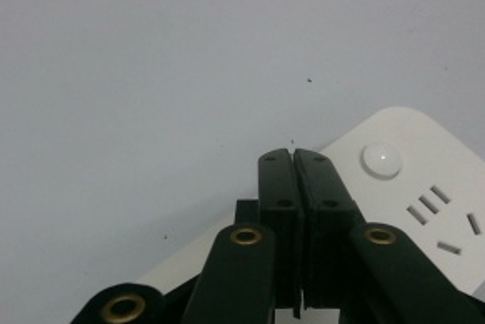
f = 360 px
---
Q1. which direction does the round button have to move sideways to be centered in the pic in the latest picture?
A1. left

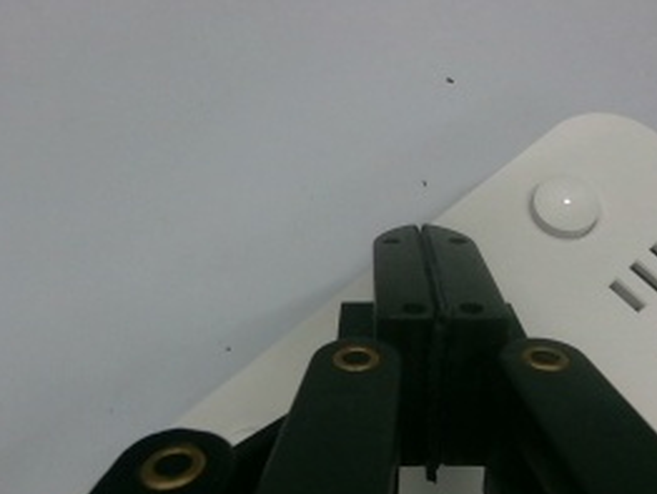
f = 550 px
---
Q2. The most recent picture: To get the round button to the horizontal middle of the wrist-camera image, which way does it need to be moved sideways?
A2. left

